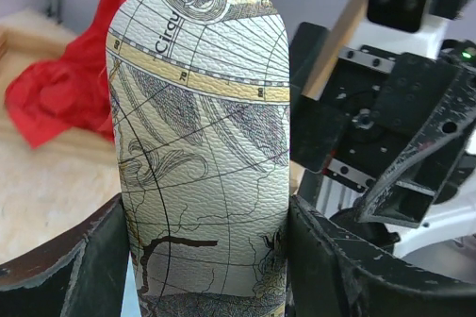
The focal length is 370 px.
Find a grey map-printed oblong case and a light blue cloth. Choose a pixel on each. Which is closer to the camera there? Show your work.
Grey map-printed oblong case: at (197, 45), depth ≈ 11.2 cm
Light blue cloth: at (130, 309), depth ≈ 44.1 cm
Compare the depths: 11.2 < 44.1
Closer to the camera: grey map-printed oblong case
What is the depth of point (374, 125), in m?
0.253
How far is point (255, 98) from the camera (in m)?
0.115
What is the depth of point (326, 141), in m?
0.265
